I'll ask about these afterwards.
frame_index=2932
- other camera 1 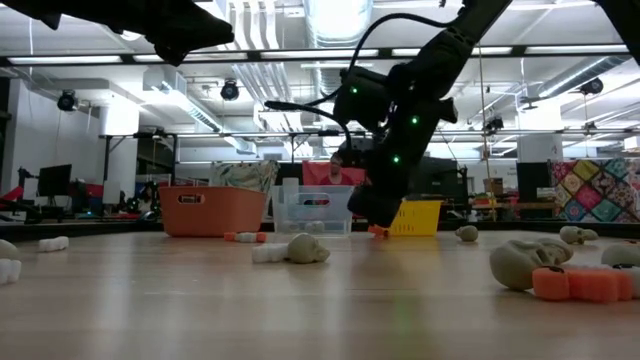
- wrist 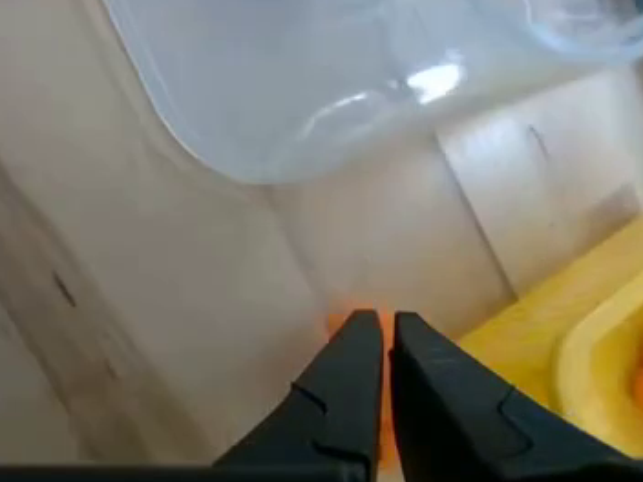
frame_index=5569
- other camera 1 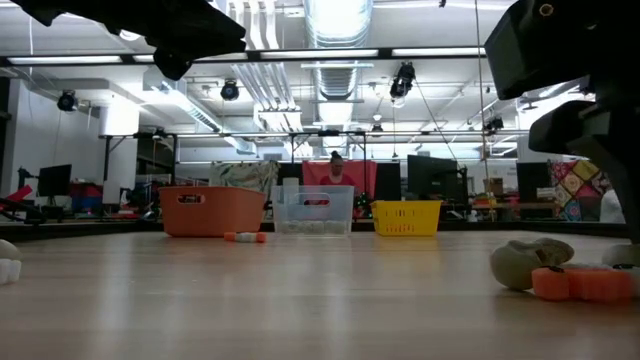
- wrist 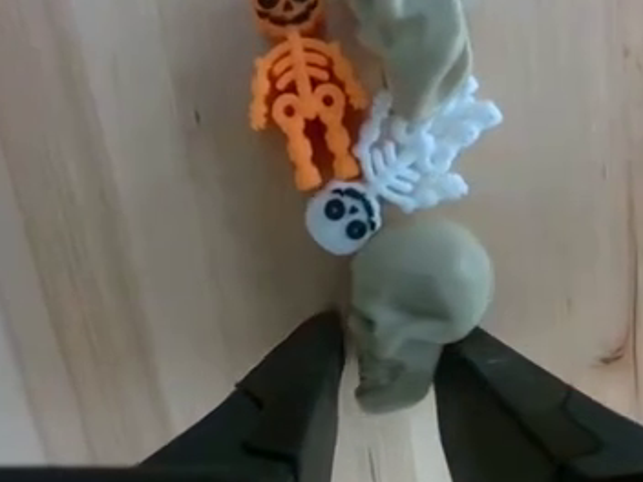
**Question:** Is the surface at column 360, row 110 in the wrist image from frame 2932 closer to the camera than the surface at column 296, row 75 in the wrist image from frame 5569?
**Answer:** no

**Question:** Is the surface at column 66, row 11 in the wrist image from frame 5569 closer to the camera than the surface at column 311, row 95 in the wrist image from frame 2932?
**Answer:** yes

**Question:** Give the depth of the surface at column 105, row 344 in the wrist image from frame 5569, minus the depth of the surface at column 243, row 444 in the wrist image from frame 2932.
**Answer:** 4.4cm

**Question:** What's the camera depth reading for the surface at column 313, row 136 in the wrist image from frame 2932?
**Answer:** around 13.8cm

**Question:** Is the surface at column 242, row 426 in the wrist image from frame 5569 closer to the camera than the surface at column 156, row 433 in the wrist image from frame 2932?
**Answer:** yes

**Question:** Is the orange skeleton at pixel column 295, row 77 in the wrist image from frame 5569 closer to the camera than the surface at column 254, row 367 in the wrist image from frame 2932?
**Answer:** yes

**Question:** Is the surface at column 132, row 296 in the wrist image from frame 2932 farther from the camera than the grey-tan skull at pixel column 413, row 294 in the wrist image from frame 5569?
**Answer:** yes

